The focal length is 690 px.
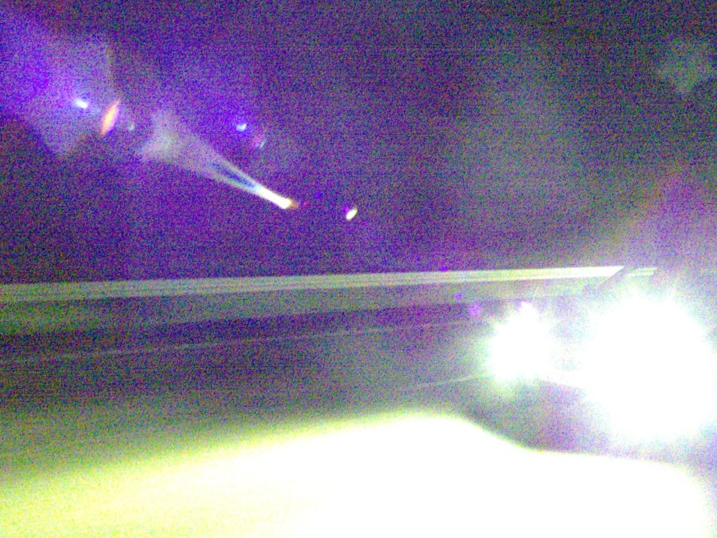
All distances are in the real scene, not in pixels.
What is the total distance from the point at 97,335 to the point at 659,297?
29.2 feet

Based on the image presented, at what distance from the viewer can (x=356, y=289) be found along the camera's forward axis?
17.0 meters

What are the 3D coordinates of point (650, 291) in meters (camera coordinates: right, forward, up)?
(3.31, 7.69, -0.24)

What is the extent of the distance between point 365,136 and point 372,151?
47cm

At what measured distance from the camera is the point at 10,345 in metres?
10.6

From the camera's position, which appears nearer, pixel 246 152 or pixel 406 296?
pixel 406 296

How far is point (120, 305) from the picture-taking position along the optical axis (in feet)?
53.8

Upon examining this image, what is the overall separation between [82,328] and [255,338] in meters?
3.88

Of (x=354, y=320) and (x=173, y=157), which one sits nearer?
(x=354, y=320)

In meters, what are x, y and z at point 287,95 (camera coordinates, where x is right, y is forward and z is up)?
(-1.84, 17.75, 4.34)

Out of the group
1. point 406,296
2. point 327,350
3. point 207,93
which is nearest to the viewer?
point 327,350

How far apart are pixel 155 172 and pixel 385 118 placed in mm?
6332

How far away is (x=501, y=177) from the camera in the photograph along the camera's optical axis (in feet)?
75.0

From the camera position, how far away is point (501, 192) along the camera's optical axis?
74.6ft

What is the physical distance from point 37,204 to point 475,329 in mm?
11303

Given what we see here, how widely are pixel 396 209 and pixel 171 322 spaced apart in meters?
8.69

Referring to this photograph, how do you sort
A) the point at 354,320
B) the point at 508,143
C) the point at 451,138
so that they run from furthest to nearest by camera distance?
1. the point at 508,143
2. the point at 451,138
3. the point at 354,320

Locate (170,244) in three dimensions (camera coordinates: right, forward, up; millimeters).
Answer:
(-4818, 17860, 631)

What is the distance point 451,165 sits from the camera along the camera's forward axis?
80.3 ft

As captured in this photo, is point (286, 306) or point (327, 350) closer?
point (327, 350)

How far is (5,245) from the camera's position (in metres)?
16.8

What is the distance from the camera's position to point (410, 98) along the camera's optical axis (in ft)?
66.2

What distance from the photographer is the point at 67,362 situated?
8.96 metres
